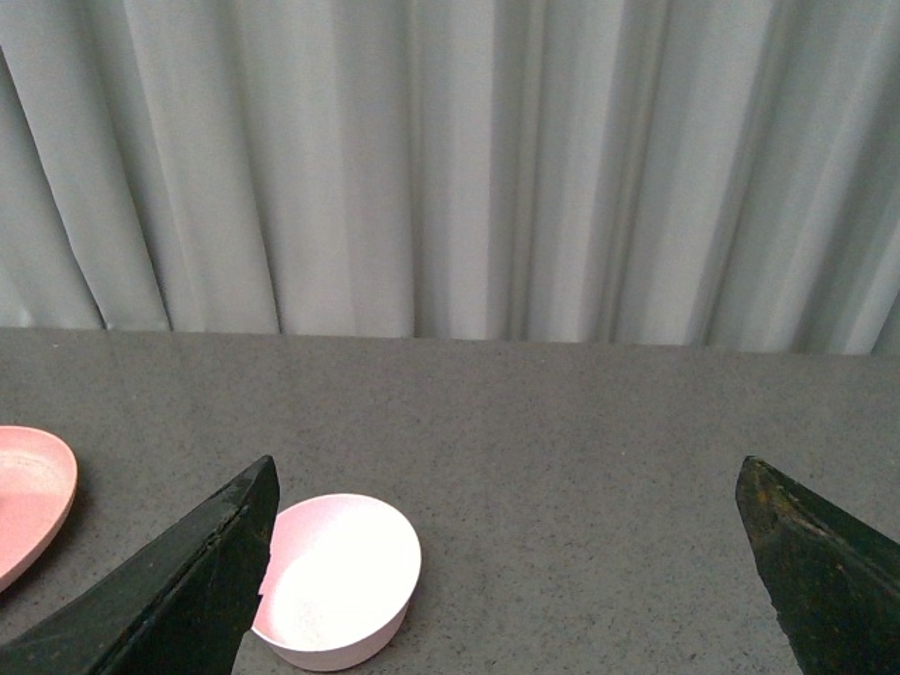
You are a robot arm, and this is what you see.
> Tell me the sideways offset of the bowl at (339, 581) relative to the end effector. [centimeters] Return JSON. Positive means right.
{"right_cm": -8.9}
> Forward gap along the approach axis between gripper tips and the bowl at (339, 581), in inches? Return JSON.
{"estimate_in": 7.4}
